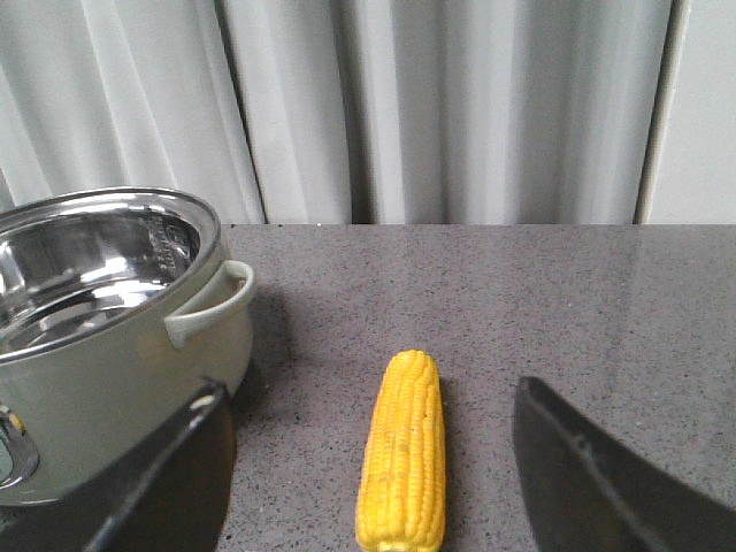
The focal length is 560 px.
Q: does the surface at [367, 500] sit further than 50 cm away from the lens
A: no
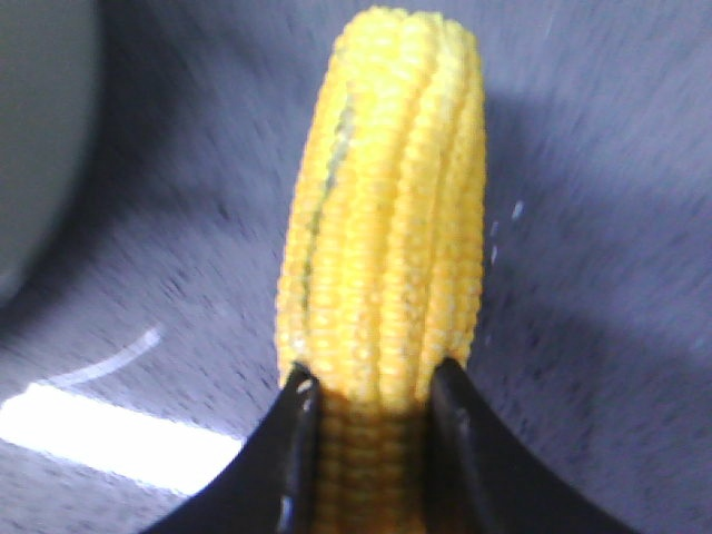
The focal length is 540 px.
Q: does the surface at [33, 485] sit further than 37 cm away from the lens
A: no
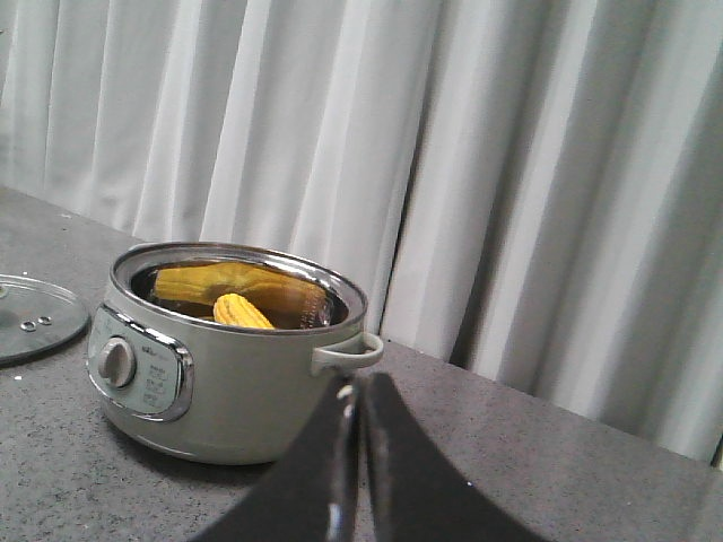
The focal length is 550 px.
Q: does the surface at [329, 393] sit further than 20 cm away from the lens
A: no
